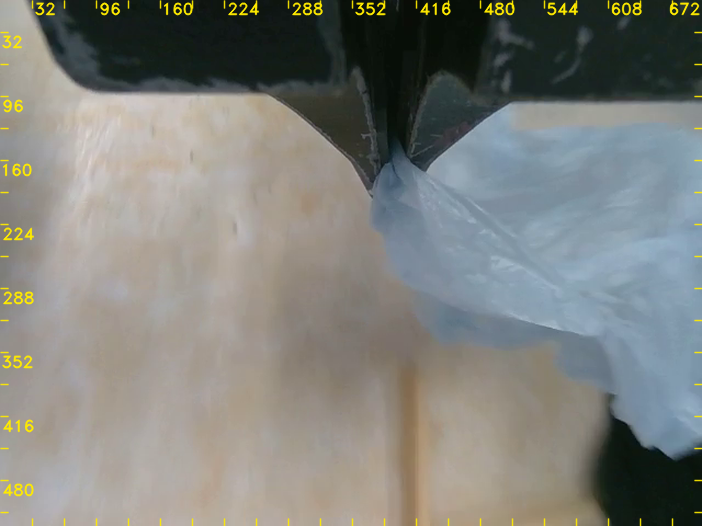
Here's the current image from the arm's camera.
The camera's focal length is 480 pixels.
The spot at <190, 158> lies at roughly 33.5cm from the camera.
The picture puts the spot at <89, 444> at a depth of 31.2cm.
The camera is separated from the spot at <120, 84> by 3.4cm.
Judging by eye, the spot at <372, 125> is 8.7cm from the camera.
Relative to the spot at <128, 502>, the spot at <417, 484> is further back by 6.1cm.
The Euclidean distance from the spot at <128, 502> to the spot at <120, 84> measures 35.6cm.
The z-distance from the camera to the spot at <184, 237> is 33.3cm.
